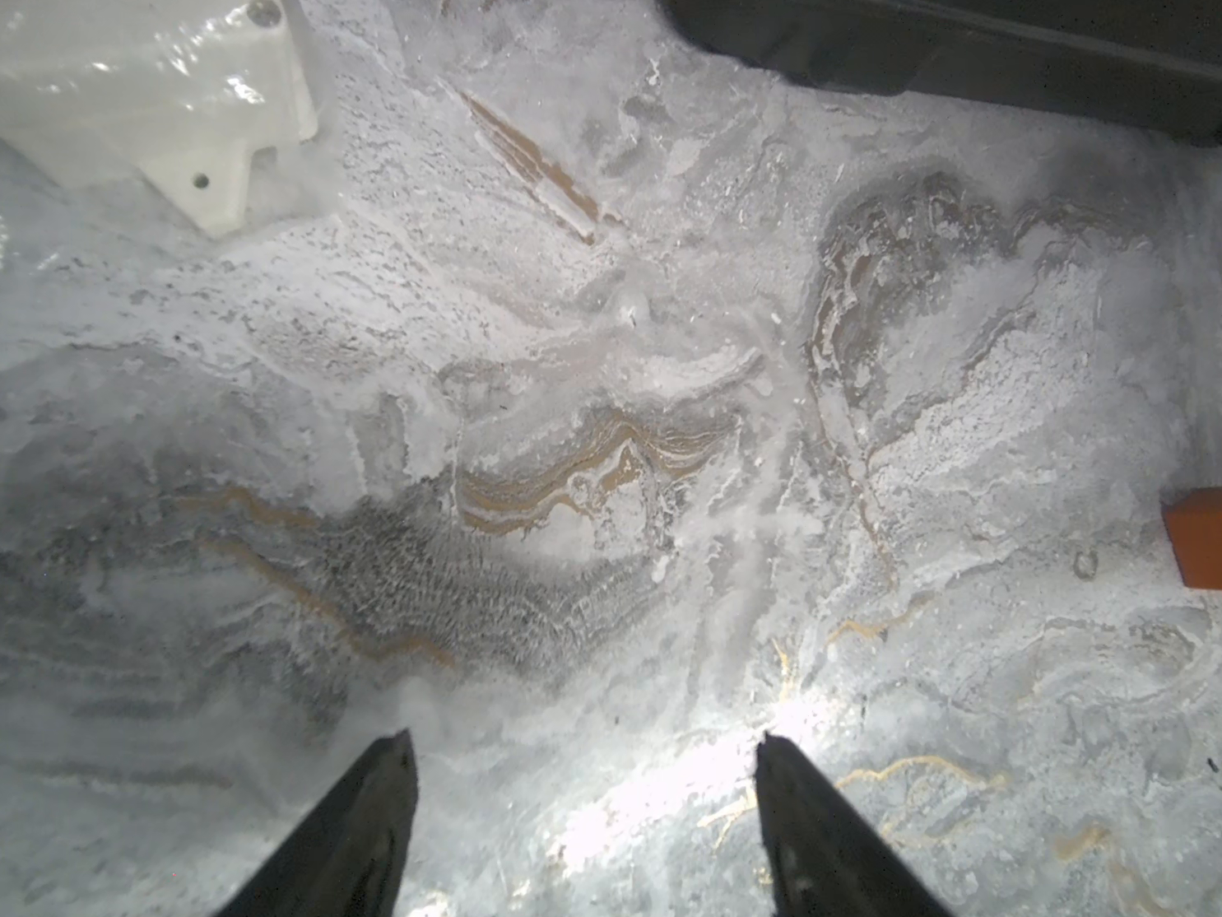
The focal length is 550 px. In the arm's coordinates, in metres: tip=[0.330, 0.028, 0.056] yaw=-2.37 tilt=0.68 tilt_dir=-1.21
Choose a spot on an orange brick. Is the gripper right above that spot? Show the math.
Orange brick: at (1216, 539)
Spot straight below the gripper: (528, 700)
Gap right in the image ≈ 0.269 m
Gap up in the image ≈ 0.037 m
Image right, in the arm's axes = (cos(yaw), sin(yaw)) = (cos(-2.37), sin(-2.37)) = (-0.717, -0.697)
Image up, in the arm's axes = (-sin(yaw), cos(yaw)) = (0.697, -0.717)
Move = gap right × image right + gap up × image up = 0.269 × (-0.717, -0.697) + 0.037 × (0.697, -0.717) = (-0.167, -0.214) m
Target = tip + move = (0.330, 0.028) + (-0.167, -0.214) = (0.163, -0.186) m
Distance to move = √((-0.167)² + (-0.214)²) = 0.271 m
Lined up (within 0.02 m)? 0.271 ≥ 0.02, so no
